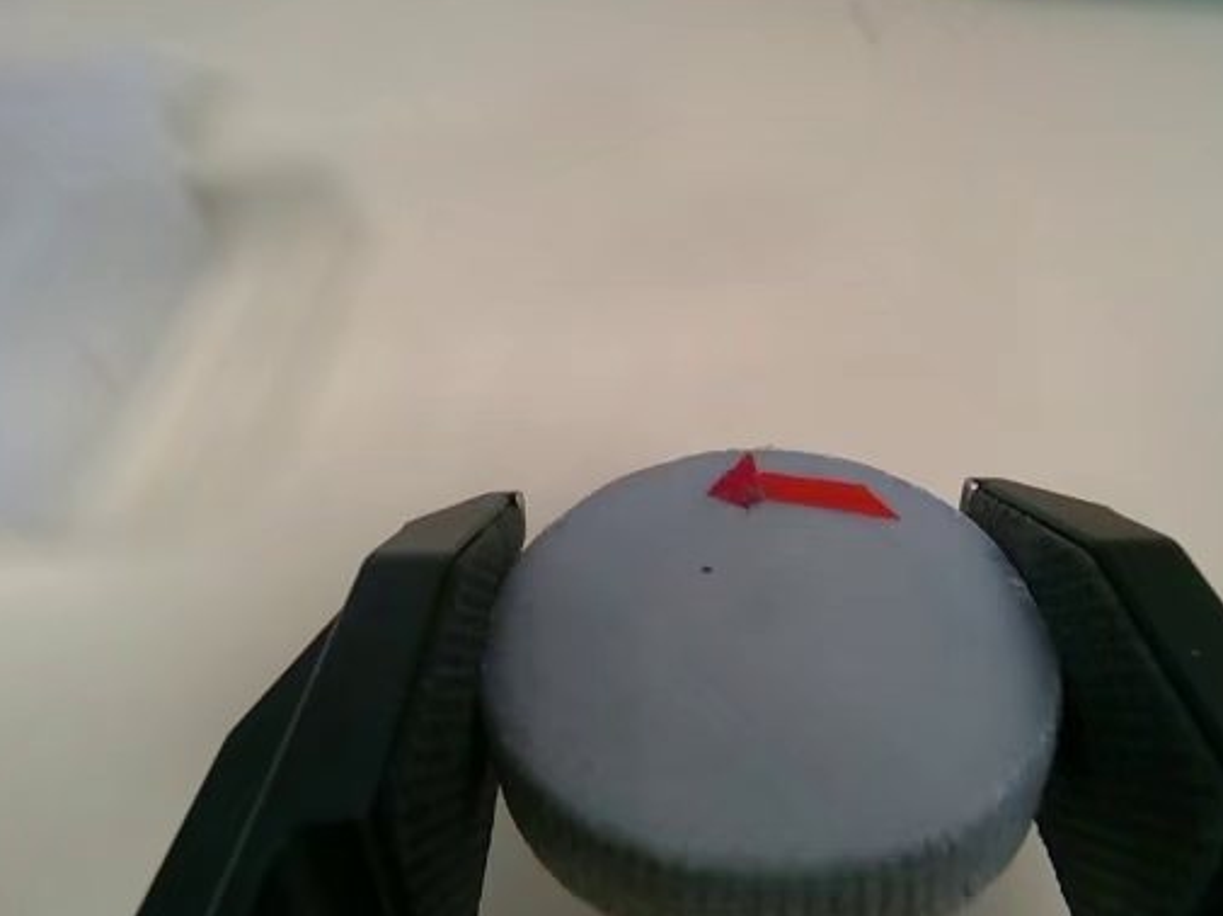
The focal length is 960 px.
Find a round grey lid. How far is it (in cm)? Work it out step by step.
Position in the image: (771, 674)
Opposite edges: (485, 703), (1057, 703)
Span in the image = 1057 − 485 = 572 px
True span ≈ 4.5 cm
Distance from the camera = focal length × true span ÷ span in the image = 960 × 4.5 ÷ 572 = 7.6 cm
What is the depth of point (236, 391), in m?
0.180
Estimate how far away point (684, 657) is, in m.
0.073
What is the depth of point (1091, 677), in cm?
7.3
